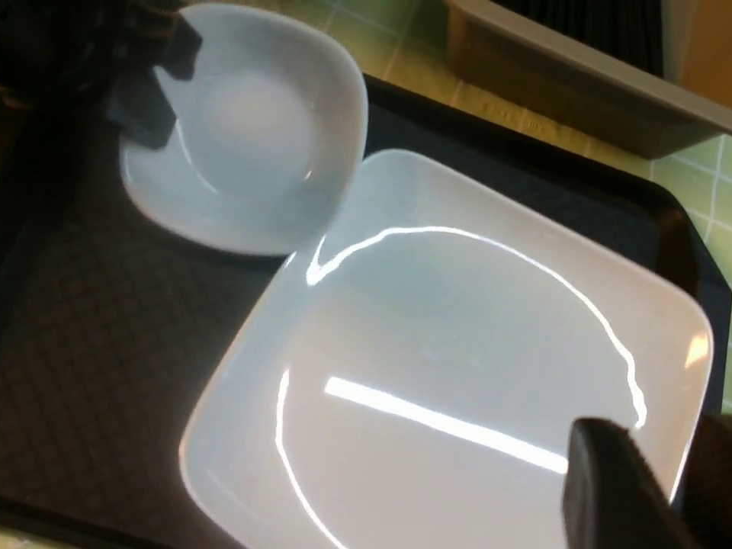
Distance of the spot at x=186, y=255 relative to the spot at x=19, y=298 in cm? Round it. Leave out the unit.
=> 9
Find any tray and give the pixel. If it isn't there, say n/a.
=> x=57, y=344
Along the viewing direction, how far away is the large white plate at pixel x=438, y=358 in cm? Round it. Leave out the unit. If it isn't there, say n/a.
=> 39
